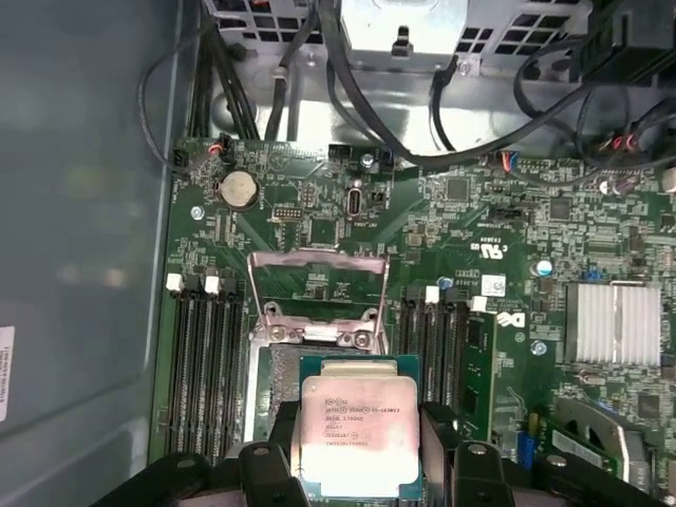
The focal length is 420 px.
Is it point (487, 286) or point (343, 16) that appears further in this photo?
point (487, 286)

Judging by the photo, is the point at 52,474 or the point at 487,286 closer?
the point at 52,474

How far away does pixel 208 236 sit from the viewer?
0.24 m

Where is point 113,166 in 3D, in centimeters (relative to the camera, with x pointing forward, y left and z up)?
(18.5, 9.8, 4.1)

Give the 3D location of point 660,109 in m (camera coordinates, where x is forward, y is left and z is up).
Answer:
(0.225, -0.176, 0.081)

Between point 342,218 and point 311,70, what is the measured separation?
0.317 ft

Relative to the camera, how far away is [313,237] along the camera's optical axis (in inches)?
9.30

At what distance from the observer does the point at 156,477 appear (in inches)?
3.88

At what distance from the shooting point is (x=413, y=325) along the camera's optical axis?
0.23 m

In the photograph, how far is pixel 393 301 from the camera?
0.23 meters

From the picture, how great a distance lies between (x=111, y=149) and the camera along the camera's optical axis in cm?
18.2

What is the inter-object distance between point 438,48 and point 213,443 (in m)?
0.22

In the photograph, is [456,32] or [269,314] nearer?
[456,32]

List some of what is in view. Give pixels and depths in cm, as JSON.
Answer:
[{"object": "cpu cover", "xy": [318, 318], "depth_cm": 23.3}]

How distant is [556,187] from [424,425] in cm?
15.3

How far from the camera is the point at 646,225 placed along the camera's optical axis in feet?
0.76

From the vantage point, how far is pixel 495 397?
8.98 inches

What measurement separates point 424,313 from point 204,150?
0.15 metres
